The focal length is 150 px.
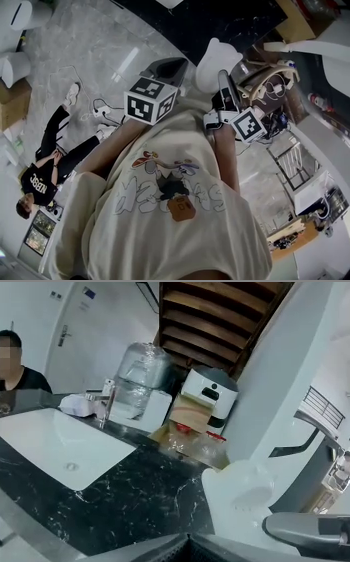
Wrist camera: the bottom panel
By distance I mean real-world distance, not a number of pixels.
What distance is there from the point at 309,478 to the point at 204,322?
2218 millimetres

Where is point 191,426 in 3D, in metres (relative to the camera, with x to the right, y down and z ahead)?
(0.135, 0.035, 1.253)

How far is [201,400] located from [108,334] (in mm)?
2837

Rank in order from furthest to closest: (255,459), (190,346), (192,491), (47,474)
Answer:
(190,346)
(255,459)
(192,491)
(47,474)

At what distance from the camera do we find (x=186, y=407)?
1277mm

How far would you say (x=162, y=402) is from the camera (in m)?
1.250

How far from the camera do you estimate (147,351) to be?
62.67 inches

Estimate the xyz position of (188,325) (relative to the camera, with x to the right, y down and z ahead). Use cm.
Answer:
(16.8, -136.2, 205.8)

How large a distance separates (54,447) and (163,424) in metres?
1.020

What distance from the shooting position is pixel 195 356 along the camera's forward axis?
2541 millimetres

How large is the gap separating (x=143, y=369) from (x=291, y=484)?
5.767ft

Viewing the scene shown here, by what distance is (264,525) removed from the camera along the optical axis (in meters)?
0.124

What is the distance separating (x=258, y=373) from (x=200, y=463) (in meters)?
1.336

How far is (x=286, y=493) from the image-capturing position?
0.949m

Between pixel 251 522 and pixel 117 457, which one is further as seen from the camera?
pixel 117 457

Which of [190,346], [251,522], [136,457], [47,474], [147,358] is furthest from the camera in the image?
[190,346]

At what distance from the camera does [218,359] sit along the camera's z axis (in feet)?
8.078

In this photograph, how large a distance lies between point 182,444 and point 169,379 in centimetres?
97.0

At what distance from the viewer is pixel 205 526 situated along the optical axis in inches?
10.60

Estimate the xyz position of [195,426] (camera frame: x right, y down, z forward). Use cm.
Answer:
(16.8, 3.4, 125.3)

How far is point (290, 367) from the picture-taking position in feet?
2.572

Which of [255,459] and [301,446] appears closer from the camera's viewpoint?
[255,459]

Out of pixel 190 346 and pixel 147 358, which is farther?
pixel 190 346
